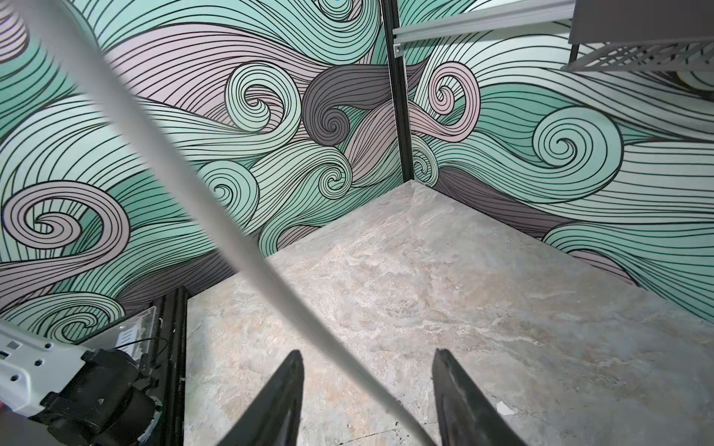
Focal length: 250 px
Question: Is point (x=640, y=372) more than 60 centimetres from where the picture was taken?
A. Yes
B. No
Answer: B

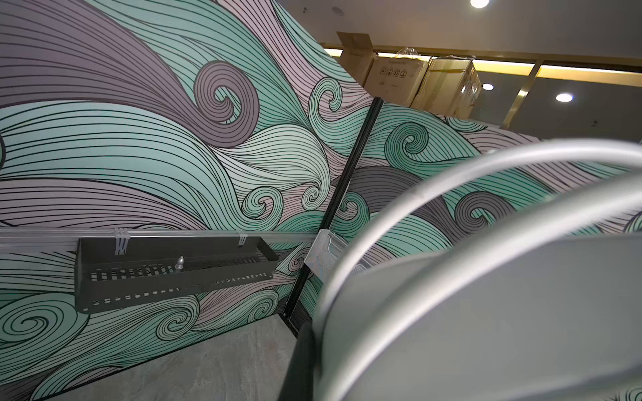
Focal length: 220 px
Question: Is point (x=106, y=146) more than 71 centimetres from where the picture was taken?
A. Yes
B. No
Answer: B

